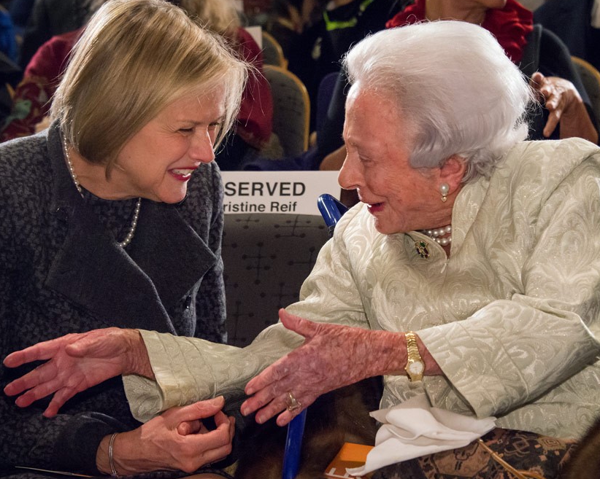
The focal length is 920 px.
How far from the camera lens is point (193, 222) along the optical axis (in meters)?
1.84

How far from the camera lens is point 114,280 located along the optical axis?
1.69 meters

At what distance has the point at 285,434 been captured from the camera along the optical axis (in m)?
1.64

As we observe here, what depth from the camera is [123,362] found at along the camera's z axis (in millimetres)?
1616

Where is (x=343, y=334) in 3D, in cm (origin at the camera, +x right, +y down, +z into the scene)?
(7, 15, 147)

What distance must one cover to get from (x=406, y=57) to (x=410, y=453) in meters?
0.70

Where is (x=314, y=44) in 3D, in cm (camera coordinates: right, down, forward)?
(6, -74, 347)

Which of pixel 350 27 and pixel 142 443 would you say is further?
pixel 350 27

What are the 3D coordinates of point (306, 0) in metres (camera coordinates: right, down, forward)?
(0.02, -0.96, 3.66)

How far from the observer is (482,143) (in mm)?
1666

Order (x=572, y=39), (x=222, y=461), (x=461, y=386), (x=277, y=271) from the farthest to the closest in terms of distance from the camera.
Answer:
1. (x=572, y=39)
2. (x=277, y=271)
3. (x=222, y=461)
4. (x=461, y=386)

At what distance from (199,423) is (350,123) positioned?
614 mm

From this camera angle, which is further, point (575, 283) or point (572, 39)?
point (572, 39)

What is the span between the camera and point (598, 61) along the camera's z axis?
312 centimetres

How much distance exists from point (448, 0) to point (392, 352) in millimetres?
1600

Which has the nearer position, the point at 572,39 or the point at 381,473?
the point at 381,473

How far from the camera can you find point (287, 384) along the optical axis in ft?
4.86

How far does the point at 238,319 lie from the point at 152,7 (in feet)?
2.62

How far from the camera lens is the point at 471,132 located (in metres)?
1.65

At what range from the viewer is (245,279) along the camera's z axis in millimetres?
2177

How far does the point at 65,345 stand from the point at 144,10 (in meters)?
0.62

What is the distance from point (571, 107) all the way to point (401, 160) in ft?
3.48

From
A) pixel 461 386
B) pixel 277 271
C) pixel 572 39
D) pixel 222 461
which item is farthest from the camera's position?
pixel 572 39
